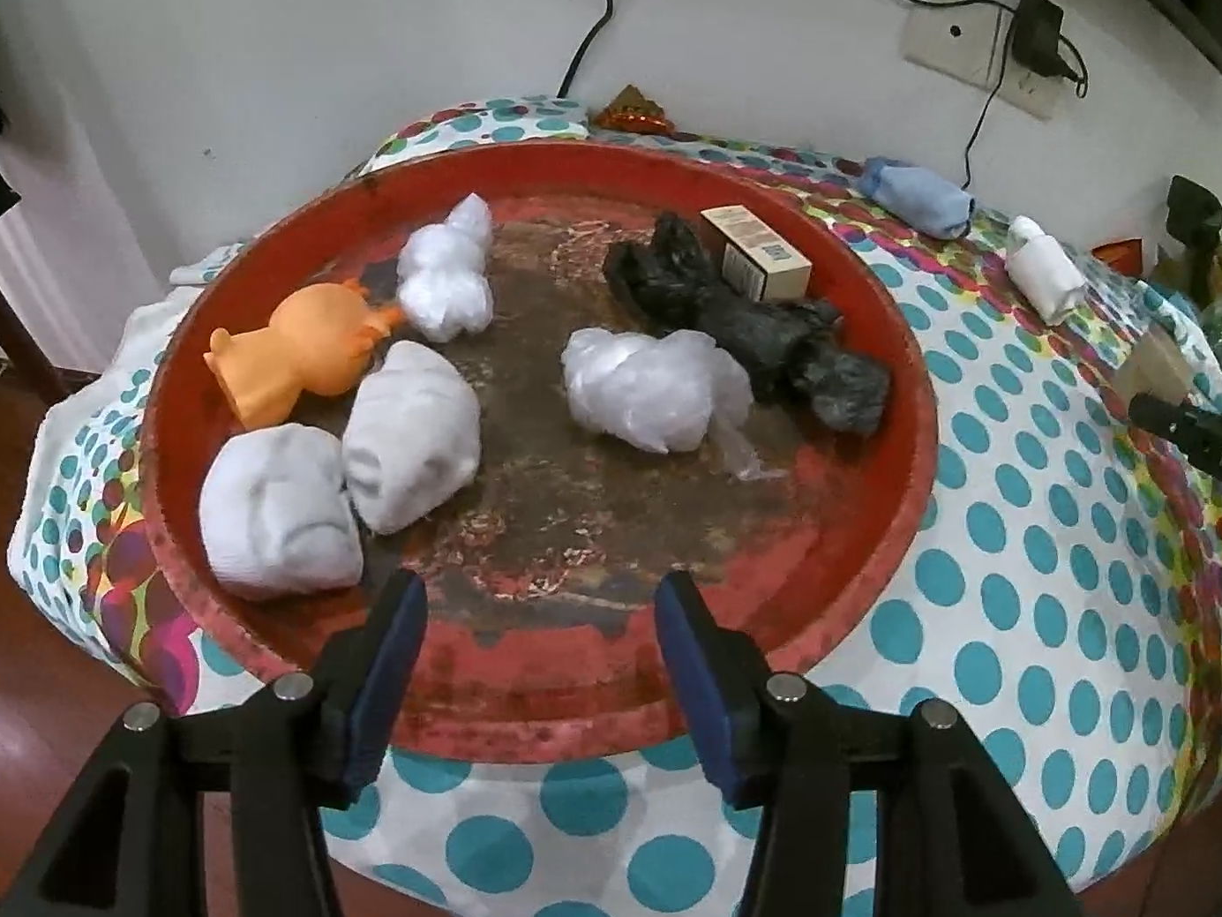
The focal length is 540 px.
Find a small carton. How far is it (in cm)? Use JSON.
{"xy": [760, 259], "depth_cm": 22.9}
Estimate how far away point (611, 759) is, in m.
0.134
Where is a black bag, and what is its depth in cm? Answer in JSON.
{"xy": [752, 330], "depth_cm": 19.7}
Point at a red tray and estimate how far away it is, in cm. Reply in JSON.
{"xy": [884, 533], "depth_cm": 13.3}
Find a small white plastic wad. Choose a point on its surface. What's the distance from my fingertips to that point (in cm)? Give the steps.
Where the fingertips would meet: pixel (538, 577), depth ≈ 13.1 cm
Small white plastic wad: pixel (452, 277), depth ≈ 23.0 cm
Ahead = object depth - fingertip depth = 23.0 - 13.1 = 9.9 cm
Right of the fingertips ≈ -3.8 cm
Down from the fingertips ≈ -10.5 cm
Distance = √(ahead² + right² + down²) = √(9.9² + (-3.8)² + (-10.5)²) = 14.9 cm
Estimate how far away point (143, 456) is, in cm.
16.3
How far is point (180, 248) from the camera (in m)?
0.652
